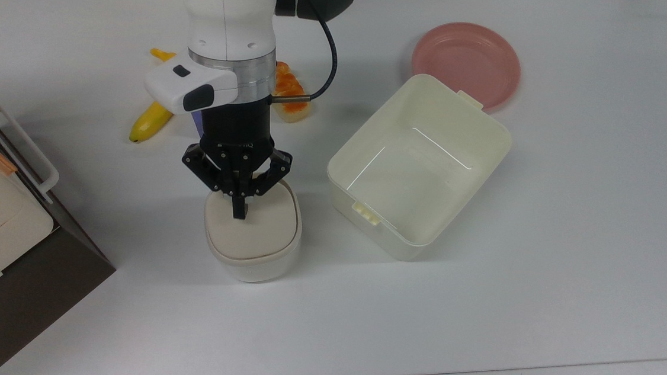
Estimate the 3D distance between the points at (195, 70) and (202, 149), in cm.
12.3
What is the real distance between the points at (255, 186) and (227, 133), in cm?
9.8
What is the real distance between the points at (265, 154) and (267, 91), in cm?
8.5
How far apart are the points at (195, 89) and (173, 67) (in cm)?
4.4
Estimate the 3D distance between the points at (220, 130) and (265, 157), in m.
0.07
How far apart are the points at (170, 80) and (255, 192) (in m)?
0.18
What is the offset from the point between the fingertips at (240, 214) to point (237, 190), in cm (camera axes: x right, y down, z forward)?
0.1, -3.2, -2.3
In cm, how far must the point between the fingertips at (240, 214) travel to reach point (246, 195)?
4.5
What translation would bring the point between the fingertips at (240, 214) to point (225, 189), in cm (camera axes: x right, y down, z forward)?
-1.1, -3.4, -3.8
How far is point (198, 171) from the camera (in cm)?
61.9
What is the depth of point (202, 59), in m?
0.51
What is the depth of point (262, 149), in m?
0.59
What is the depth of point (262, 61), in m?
0.51
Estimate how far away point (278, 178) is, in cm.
61.3
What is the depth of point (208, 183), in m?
0.63
